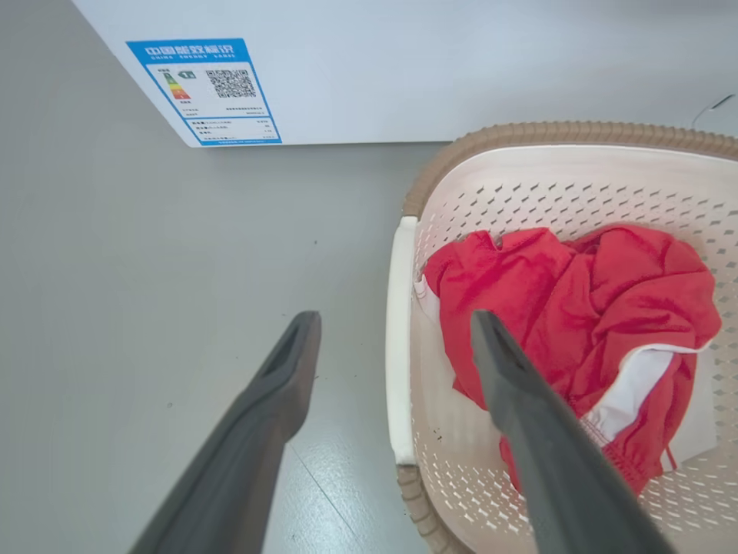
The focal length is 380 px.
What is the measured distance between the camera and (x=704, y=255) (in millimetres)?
270

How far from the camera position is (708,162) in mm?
200

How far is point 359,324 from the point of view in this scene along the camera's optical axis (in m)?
0.325

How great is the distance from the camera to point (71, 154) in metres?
0.351

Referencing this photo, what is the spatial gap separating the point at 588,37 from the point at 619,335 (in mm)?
199

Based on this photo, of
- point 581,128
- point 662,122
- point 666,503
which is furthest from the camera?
point 662,122

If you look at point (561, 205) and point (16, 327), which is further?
point (16, 327)

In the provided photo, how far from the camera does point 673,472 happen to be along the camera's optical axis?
26.9 centimetres

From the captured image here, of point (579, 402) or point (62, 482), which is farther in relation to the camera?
point (62, 482)

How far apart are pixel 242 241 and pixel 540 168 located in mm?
249

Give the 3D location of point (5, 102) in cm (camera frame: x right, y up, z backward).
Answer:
(-34.4, 16.5, -35.8)

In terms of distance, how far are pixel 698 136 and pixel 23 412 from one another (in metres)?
0.531

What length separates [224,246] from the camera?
1.108 ft

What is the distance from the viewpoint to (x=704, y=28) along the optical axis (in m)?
0.201

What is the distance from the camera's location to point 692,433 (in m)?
0.279

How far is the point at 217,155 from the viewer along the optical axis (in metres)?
0.348

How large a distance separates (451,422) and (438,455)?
38 mm

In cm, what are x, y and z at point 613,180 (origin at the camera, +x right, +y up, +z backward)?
(16.0, 6.4, -22.9)

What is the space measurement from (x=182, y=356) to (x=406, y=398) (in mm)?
237

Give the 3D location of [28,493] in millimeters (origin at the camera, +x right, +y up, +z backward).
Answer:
(-276, -176, -314)

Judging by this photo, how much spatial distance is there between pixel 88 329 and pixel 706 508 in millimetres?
489

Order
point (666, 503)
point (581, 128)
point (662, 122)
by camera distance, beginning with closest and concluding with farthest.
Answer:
point (581, 128) → point (666, 503) → point (662, 122)
